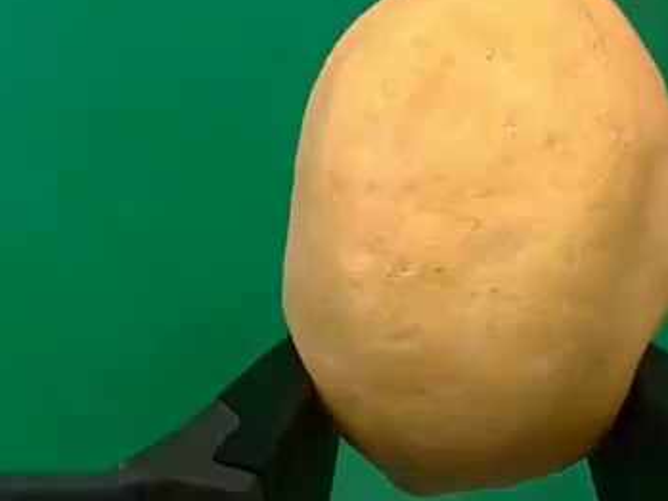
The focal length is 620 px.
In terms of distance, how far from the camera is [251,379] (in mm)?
82

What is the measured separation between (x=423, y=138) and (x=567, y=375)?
0.032 m

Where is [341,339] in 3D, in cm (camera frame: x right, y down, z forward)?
(0.1, 1.1, 7.6)

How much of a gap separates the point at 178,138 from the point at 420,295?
263 millimetres

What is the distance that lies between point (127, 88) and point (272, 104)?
0.070m

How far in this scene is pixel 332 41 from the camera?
0.324 m

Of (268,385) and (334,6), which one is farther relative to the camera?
(334,6)

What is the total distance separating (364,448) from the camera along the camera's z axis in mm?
83

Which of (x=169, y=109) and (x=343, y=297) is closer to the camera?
(x=343, y=297)

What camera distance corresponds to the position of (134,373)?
0.981ft

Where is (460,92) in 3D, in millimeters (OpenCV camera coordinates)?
(15, -18, 70)

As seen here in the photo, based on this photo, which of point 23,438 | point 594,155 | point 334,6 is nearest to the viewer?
point 594,155

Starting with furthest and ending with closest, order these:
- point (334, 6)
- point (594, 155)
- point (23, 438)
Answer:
point (334, 6), point (23, 438), point (594, 155)

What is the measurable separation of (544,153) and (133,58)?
288 mm

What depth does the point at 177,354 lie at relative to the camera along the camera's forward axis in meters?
0.301

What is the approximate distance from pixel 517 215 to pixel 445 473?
3.5 centimetres

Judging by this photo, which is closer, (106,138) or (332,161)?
(332,161)

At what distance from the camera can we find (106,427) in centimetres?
29.6

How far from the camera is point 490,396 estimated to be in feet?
0.234

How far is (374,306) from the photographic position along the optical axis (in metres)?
0.072

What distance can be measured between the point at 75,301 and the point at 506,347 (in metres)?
0.270

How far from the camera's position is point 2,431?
29.2 centimetres

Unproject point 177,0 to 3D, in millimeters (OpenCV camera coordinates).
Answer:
(-78, -126, 320)
